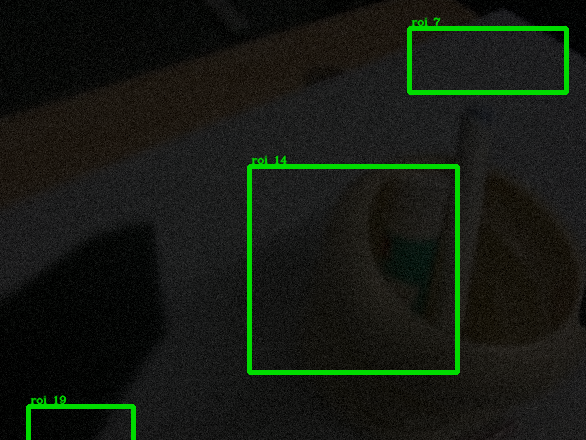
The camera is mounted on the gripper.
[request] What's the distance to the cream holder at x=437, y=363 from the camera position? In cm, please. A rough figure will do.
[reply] 13 centimetres
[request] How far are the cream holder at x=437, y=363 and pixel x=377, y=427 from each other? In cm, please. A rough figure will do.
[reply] 6 centimetres
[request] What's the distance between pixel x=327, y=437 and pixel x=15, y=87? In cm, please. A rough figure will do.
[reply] 135 centimetres
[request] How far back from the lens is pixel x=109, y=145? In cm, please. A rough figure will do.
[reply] 32 centimetres
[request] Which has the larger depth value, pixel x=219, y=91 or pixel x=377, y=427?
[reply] pixel x=219, y=91
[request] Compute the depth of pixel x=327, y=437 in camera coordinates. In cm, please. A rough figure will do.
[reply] 20 centimetres
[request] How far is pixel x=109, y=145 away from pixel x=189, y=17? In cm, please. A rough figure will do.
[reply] 138 centimetres
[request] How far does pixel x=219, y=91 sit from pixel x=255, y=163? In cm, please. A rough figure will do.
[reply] 11 centimetres
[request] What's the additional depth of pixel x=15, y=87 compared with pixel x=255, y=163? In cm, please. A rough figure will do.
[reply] 93 centimetres
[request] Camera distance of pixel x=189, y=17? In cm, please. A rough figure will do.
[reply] 151 centimetres
